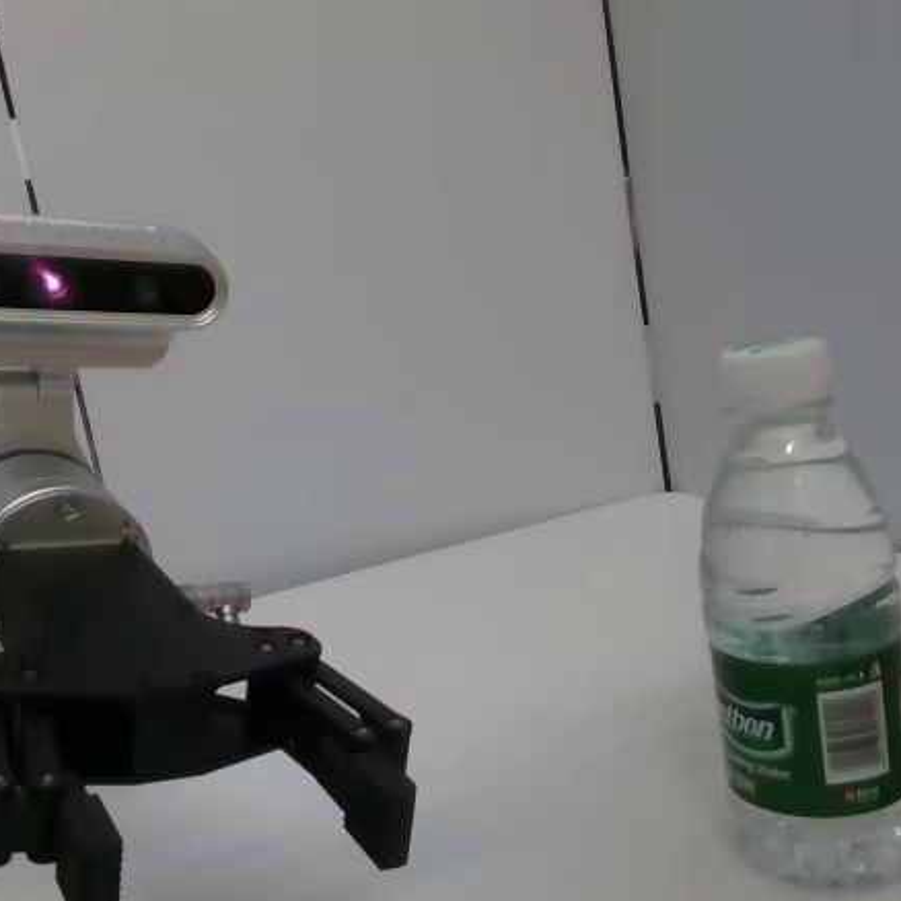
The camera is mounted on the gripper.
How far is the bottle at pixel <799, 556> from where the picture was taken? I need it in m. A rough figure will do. Maybe 0.39 metres.
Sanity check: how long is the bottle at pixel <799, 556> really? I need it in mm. Approximately 179 millimetres.
